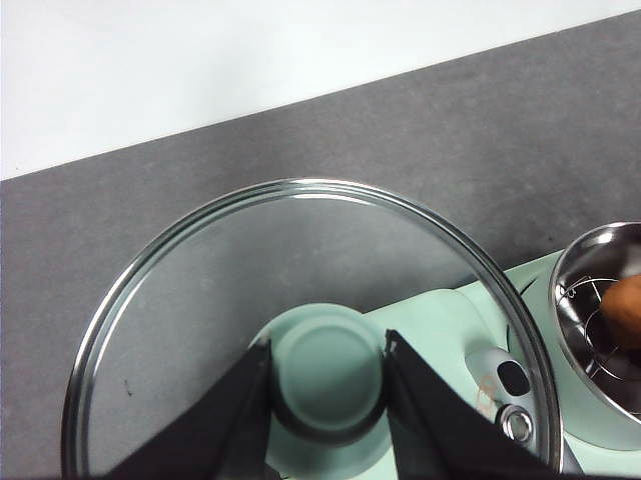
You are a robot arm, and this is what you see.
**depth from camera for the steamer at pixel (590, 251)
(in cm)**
About 35.5 centimetres

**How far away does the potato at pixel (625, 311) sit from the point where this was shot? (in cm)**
About 34.7 centimetres

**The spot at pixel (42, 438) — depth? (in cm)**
About 39.9 centimetres

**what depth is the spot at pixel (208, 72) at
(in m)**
About 0.506 metres

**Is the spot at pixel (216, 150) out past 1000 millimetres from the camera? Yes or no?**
No

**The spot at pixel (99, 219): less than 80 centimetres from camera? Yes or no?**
Yes

